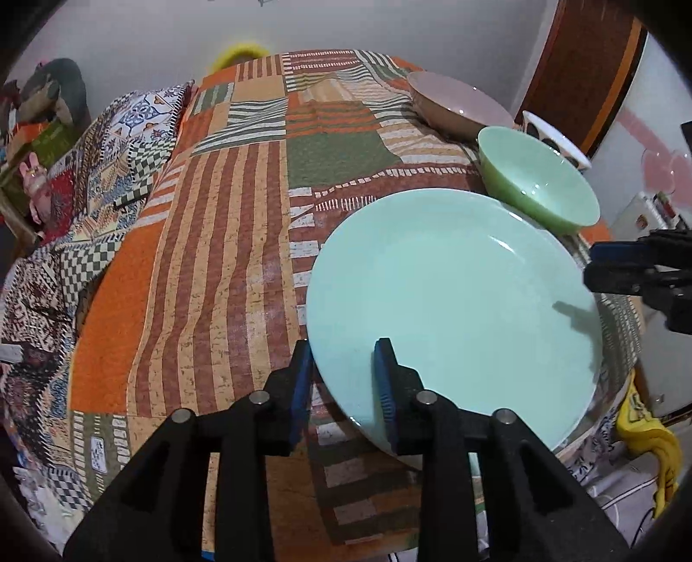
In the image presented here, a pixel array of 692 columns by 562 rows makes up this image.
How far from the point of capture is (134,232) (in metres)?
0.204

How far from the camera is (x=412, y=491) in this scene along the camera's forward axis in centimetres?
10.0

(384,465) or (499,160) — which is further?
(499,160)

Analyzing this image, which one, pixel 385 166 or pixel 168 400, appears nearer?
pixel 168 400

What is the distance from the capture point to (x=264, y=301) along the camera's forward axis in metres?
0.161

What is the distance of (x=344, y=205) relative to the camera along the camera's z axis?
0.674 ft

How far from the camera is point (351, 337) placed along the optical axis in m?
0.128

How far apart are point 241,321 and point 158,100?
65.6 centimetres

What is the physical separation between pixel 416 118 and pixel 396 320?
29.0 cm

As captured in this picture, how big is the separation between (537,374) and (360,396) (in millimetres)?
110

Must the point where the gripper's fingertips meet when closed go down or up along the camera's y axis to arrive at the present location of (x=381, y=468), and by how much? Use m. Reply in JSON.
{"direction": "down", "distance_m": 0.060}

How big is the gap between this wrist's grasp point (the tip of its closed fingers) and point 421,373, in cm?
4.0

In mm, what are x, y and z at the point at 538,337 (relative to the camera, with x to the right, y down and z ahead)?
(123, 37, 136)

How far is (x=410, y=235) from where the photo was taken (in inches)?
6.75

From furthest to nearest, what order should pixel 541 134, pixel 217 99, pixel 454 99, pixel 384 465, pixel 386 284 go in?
pixel 217 99 > pixel 454 99 > pixel 541 134 > pixel 386 284 > pixel 384 465

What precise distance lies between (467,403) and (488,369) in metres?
0.024

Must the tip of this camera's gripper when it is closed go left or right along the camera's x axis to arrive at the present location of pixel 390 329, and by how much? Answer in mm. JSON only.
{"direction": "right", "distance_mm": 23}

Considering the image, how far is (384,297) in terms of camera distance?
0.482ft

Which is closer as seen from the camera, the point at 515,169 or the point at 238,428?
the point at 238,428

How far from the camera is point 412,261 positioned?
163 millimetres

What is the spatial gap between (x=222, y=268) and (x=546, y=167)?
1.130 ft

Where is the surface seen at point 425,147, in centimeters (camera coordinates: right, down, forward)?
(8.3, -14.0, 24.8)

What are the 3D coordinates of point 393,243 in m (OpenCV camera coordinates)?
(0.029, -0.023, 0.166)

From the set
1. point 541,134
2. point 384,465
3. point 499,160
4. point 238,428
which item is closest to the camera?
point 238,428

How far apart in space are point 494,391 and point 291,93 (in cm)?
61.1

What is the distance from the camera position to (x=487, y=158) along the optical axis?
18.3cm

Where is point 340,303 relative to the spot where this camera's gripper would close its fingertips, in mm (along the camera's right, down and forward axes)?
(-3, -23, 8)
